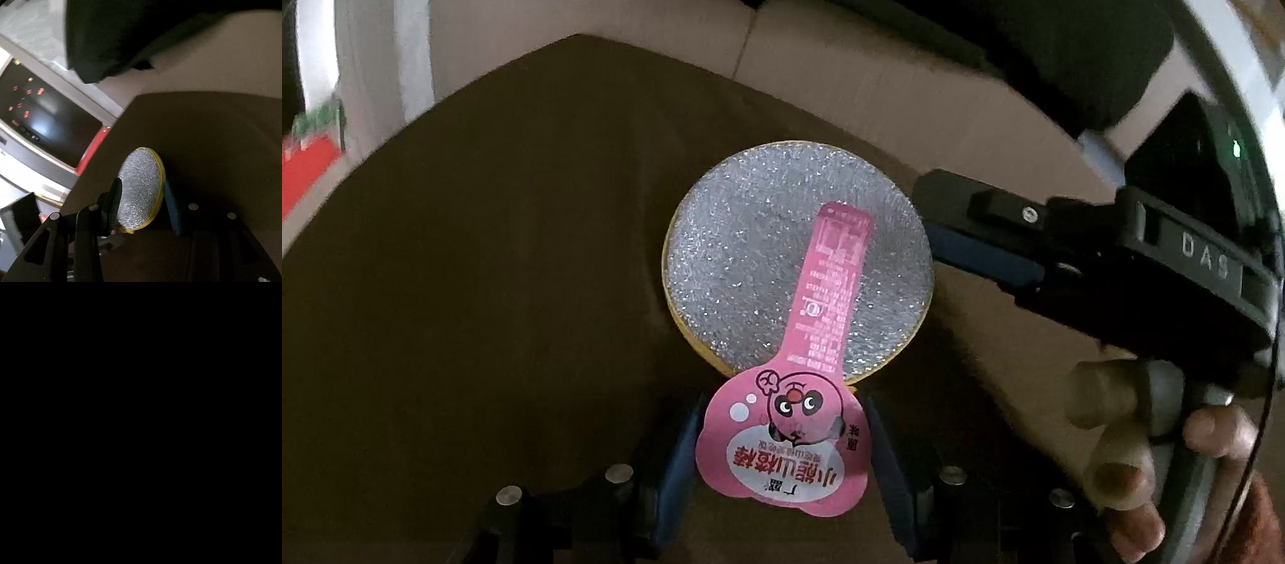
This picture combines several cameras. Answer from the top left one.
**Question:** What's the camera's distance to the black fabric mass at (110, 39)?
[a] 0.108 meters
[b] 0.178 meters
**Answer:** b

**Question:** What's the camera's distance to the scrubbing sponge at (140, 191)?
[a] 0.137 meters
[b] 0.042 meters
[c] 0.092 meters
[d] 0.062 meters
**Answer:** a

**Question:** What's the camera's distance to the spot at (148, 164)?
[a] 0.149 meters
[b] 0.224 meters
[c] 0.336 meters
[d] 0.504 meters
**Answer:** a

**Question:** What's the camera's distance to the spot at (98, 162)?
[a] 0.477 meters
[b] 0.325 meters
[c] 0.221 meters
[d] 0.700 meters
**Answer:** b

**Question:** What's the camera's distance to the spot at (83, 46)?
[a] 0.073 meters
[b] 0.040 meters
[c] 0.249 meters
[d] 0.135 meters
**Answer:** c

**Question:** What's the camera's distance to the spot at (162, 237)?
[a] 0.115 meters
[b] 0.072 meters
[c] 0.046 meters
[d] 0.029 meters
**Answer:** a

